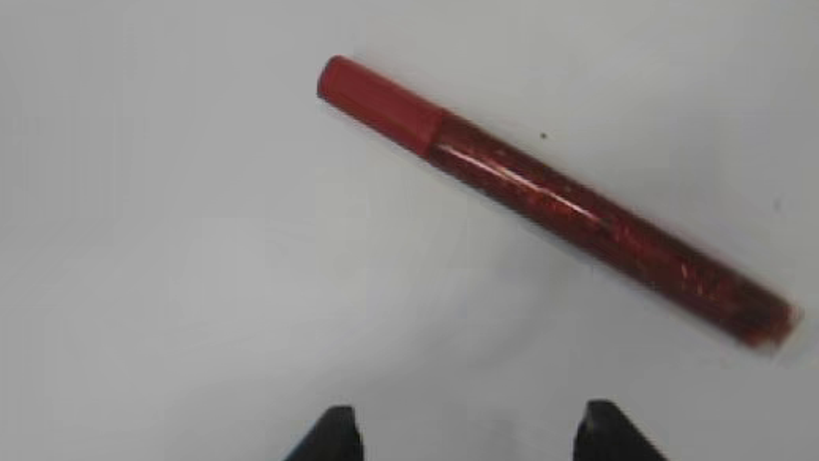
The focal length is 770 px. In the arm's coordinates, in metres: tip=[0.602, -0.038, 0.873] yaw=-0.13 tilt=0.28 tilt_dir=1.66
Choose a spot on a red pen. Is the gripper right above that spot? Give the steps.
Red pen: pixel (554, 206)
Going straight down, the gripper lands at: (476, 313)
Error right in the image ≈ 0.019 m
Error up in the image ≈ 0.029 m
Image right, in the arm's axes = (cos(yaw), sin(yaw)) = (cos(-0.13), sin(-0.13)) = (0.992, -0.130)
Image up, in the arm's axes = (-sin(yaw), cos(yaw)) = (0.130, 0.992)
Move = error right × image right + error up × image up = 0.019 × (0.992, -0.130) + 0.029 × (0.130, 0.992) = (0.023, 0.026) m
Target = tip + move = (0.602, -0.038) + (0.023, 0.026) = (0.625, -0.012) m
Distance to move = √(0.023² + 0.026²) = 0.035 m
Lined up (within 0.02 m)? 0.035 ≥ 0.02, so no
